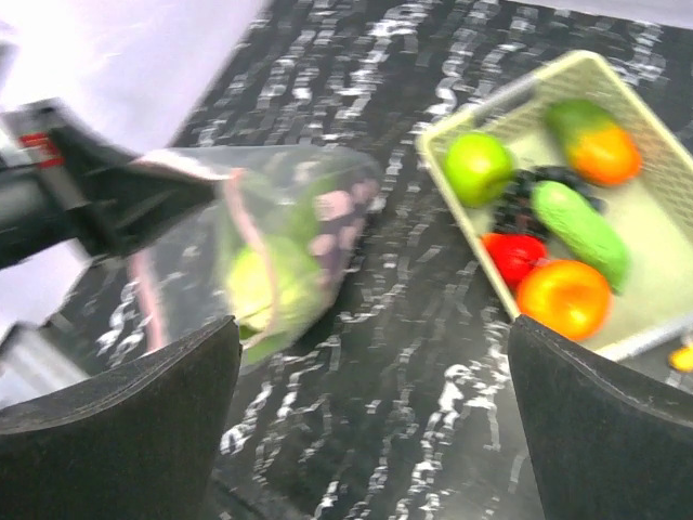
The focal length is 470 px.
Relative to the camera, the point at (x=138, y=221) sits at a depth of 0.340 m.
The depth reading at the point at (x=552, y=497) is 0.108 m.
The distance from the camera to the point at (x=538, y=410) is 0.117 m.
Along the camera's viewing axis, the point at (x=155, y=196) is 0.341 m out.
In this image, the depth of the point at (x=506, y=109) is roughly 0.514 m.
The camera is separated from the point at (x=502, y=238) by 0.474 m.
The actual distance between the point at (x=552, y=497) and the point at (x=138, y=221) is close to 0.315 m.
